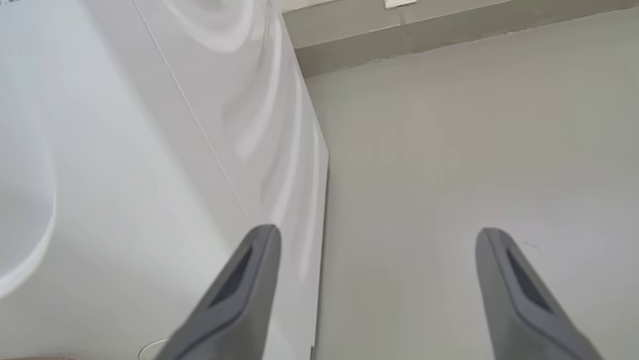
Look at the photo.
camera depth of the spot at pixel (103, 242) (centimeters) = 41.3
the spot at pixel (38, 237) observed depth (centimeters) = 42.6
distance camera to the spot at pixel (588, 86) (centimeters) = 81.0
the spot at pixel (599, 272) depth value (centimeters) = 54.6
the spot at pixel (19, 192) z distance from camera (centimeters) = 40.3
